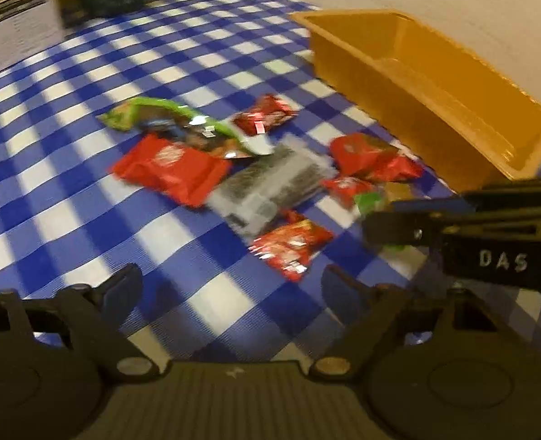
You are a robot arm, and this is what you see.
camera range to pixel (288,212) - 21.6 centimeters
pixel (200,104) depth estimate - 29.2 centimeters
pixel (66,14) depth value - 40.3 centimeters
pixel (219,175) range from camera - 22.3 centimeters
